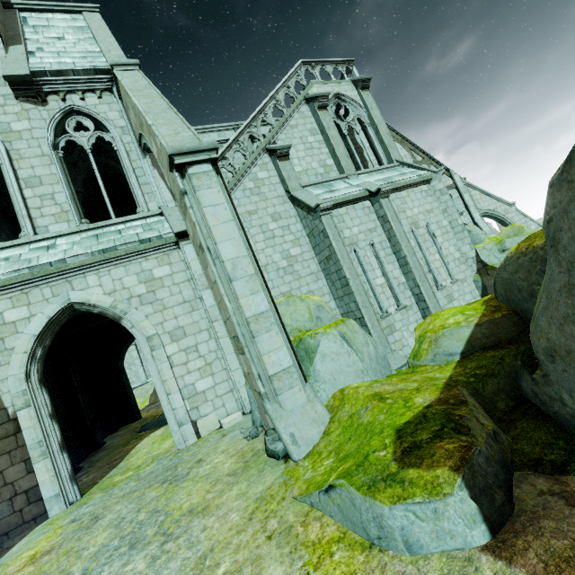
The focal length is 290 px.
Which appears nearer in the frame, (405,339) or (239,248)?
(239,248)

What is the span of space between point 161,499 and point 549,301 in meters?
6.66

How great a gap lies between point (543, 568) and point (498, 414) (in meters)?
2.49

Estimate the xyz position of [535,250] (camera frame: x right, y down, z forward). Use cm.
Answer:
(394, -59, 458)

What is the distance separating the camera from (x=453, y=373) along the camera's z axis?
5.00m

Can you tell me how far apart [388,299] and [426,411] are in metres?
8.73

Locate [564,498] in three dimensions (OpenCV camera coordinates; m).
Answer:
(2.30, 1.74, 2.38)

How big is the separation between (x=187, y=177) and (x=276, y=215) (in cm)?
702

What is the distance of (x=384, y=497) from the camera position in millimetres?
2480

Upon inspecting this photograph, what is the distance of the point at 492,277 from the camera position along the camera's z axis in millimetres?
13562

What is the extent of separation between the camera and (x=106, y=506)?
6.00m

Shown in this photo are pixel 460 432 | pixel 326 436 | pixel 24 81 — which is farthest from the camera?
pixel 24 81

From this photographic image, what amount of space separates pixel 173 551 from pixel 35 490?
570 centimetres

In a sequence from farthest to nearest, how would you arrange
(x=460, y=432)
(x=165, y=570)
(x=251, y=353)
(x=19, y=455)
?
(x=19, y=455) → (x=251, y=353) → (x=165, y=570) → (x=460, y=432)

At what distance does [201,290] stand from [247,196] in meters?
5.12

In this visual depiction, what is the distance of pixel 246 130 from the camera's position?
12602 mm

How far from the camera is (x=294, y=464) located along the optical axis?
4.37 m

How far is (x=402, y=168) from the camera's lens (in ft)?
47.9

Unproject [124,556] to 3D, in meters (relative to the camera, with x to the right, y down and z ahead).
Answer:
(-2.25, 3.71, 3.96)

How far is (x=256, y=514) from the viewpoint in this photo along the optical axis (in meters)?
3.68

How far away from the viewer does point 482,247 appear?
14492 millimetres

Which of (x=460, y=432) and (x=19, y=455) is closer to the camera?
(x=460, y=432)

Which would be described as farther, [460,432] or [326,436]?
[326,436]
